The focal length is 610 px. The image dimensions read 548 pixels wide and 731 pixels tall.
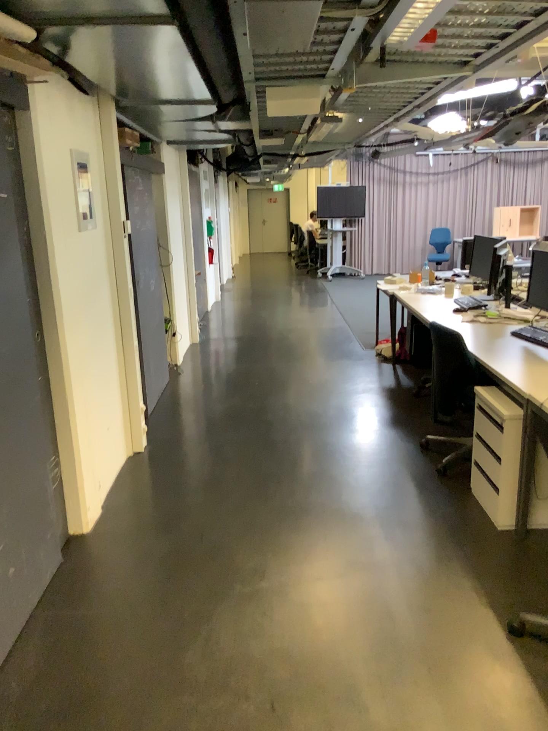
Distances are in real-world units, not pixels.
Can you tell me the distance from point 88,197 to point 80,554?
188 centimetres

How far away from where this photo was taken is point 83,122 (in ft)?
10.6

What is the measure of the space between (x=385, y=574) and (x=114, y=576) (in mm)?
1208

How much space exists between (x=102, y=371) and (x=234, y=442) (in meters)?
1.13

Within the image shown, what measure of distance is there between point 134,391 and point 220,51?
2.47 metres

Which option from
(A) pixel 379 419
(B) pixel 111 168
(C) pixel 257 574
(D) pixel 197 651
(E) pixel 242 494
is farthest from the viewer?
(A) pixel 379 419

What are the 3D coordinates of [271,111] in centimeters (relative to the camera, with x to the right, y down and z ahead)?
(-1, -117, 288)

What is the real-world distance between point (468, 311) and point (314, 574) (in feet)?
8.01

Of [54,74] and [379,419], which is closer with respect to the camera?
[54,74]

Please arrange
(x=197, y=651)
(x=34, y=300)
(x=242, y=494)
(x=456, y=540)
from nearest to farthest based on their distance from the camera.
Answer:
(x=197, y=651), (x=34, y=300), (x=456, y=540), (x=242, y=494)

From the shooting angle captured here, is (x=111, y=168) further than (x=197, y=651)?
Yes

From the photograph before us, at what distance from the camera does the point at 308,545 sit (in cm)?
292

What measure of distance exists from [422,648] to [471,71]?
2.33m

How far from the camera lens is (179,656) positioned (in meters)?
2.22

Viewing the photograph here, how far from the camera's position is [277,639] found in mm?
2293

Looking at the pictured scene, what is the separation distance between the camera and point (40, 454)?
102 inches

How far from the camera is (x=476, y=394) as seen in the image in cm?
311

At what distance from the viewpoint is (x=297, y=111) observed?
9.57ft

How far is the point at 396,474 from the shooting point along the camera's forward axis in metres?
3.64

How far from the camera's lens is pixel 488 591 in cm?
254

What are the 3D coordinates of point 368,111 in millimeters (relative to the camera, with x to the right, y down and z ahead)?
(585, -1508, 3713)

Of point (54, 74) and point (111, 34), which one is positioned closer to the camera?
point (54, 74)

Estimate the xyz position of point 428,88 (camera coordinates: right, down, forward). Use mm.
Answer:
(748, -1294, 2916)
